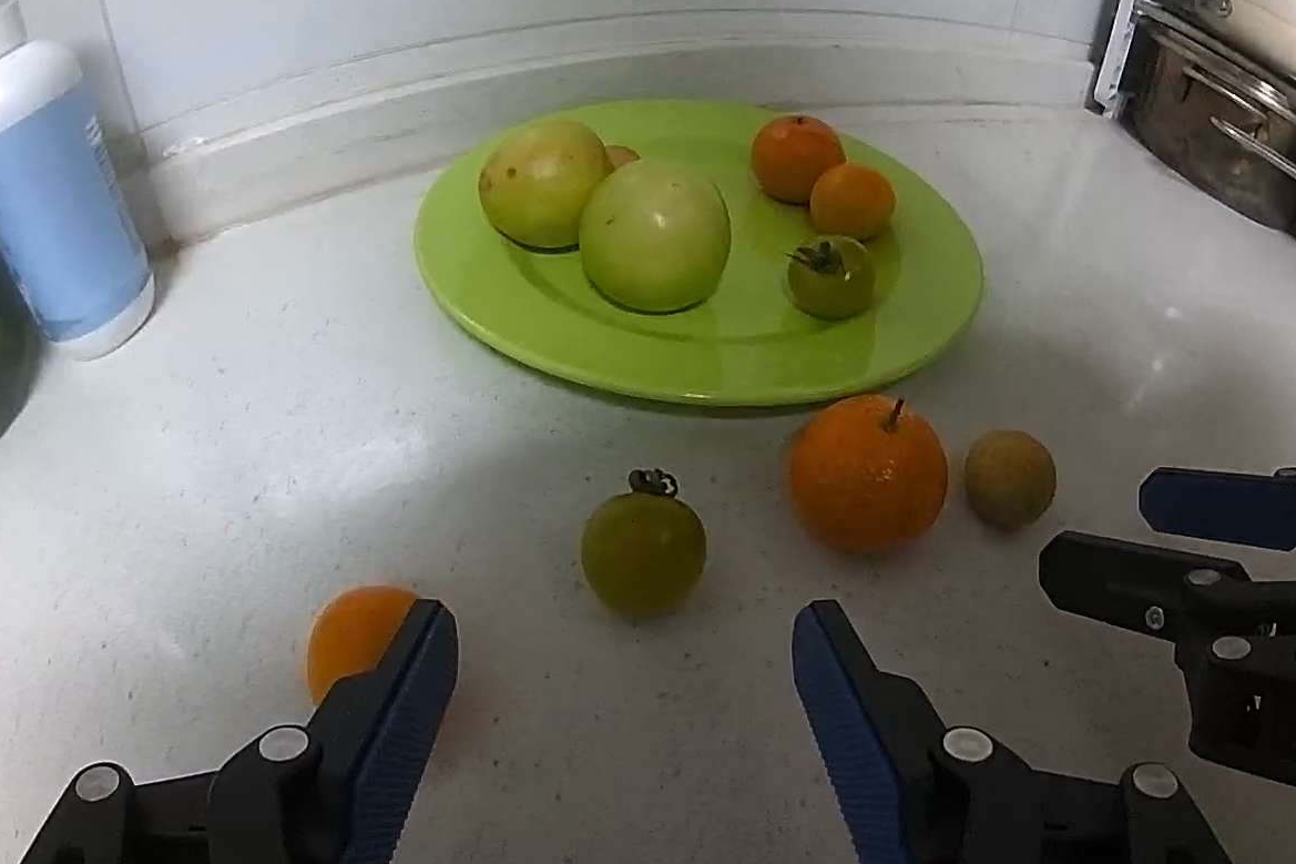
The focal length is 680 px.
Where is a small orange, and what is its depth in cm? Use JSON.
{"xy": [868, 463], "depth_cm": 15.0}
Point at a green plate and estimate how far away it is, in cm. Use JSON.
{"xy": [745, 348], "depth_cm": 20.7}
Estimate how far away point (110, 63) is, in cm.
21.4
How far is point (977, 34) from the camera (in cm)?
39.7
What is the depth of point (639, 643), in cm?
15.5
